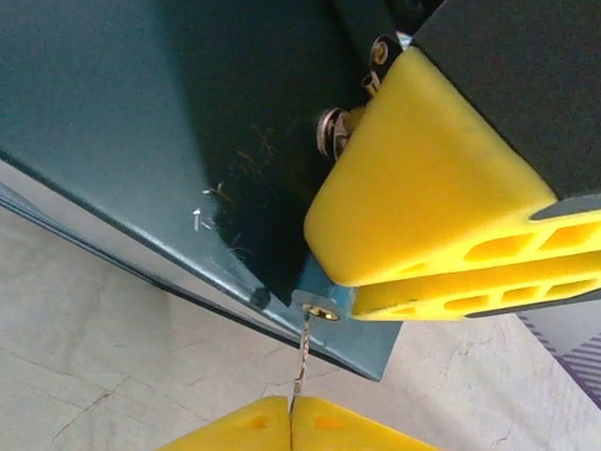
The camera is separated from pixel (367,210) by 8.3 centimetres.
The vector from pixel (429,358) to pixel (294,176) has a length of 28.9 centimetres.
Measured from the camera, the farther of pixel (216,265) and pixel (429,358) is pixel (429,358).
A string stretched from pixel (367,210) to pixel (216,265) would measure 3.2 centimetres.
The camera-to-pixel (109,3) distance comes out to 7.7 centimetres.
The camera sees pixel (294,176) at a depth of 10.9 centimetres.
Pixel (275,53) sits 10.3 centimetres from the camera.
